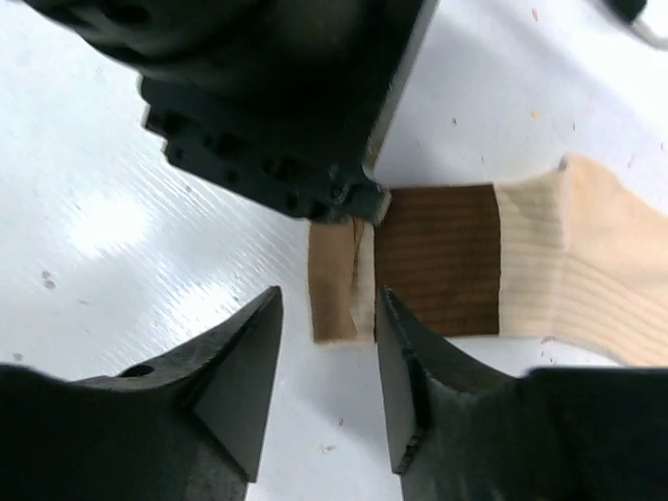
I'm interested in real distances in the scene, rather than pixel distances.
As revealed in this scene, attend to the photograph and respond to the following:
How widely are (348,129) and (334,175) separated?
12 millimetres

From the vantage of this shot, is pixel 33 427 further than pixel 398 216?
No

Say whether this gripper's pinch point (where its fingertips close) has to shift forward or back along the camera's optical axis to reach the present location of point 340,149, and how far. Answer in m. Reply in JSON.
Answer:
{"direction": "back", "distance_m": 0.048}

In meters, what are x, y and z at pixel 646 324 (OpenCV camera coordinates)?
(0.158, 0.039, 0.211)

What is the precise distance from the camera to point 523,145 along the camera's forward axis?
0.215 meters

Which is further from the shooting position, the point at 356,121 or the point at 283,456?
the point at 283,456

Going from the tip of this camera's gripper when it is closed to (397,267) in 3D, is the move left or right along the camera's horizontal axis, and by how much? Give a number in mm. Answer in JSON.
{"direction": "right", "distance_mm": 33}

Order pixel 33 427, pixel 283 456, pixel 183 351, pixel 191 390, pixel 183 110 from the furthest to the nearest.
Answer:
pixel 283 456
pixel 183 110
pixel 183 351
pixel 191 390
pixel 33 427

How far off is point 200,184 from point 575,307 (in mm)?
203

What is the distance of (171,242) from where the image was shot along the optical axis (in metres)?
0.207

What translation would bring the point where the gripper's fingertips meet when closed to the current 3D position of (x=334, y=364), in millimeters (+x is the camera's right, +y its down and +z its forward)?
(1, 40, 57)

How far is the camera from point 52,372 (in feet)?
0.662

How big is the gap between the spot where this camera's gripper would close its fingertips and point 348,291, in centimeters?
5.3

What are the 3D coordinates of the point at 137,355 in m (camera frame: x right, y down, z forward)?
(-0.103, 0.053, 0.204)

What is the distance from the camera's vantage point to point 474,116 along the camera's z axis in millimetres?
215

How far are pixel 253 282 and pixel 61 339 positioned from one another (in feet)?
0.328

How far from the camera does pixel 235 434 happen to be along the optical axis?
0.088 meters

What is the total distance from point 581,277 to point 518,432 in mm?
207

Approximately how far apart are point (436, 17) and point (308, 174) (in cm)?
16.3

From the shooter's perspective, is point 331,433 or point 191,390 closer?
point 191,390

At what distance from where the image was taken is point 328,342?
0.198 m

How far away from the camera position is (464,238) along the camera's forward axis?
0.690ft

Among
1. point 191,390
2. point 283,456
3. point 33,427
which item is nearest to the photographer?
point 33,427

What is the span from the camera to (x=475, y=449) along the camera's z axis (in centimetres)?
4.7

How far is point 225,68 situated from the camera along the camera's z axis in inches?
3.08

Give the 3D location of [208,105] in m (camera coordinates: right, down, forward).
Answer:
(-0.037, -0.039, 0.112)

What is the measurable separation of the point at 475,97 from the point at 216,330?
7.18 inches
